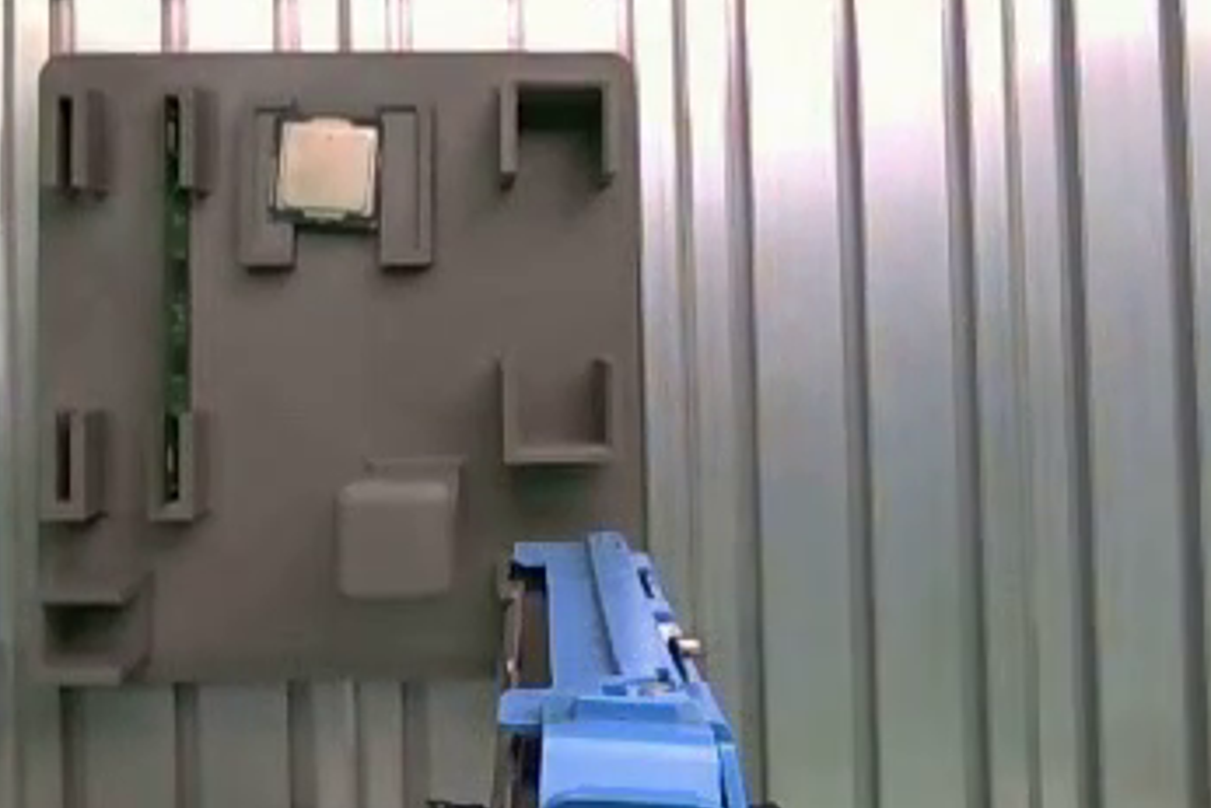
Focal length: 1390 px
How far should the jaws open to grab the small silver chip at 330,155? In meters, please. 0.03
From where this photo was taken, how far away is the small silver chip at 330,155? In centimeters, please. 47
